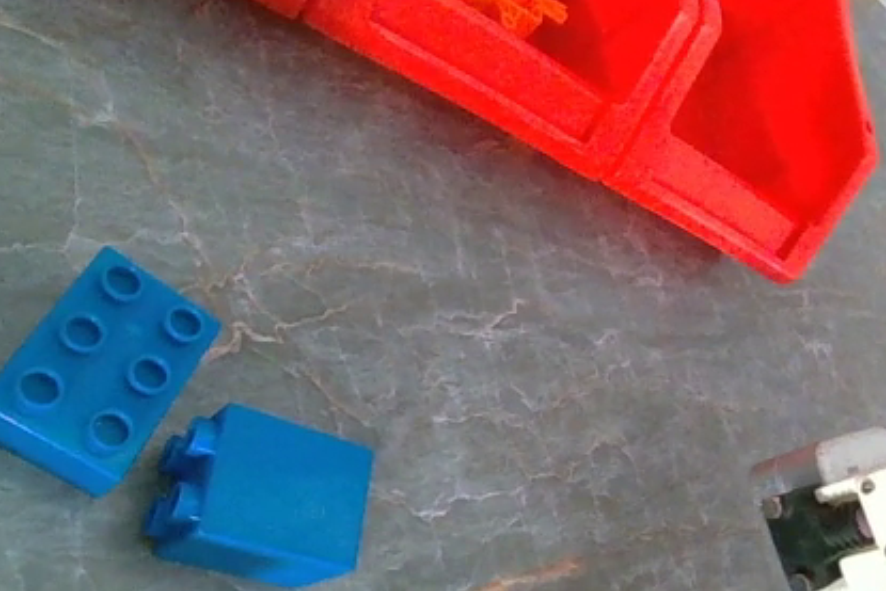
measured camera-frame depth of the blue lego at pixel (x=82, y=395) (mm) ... 183
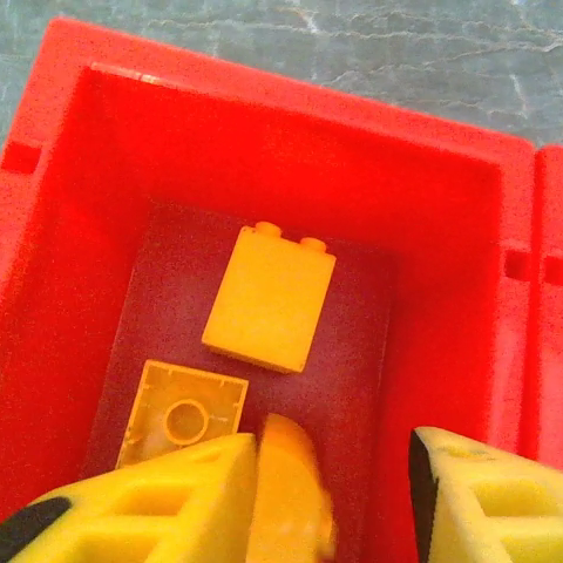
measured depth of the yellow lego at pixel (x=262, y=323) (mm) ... 139
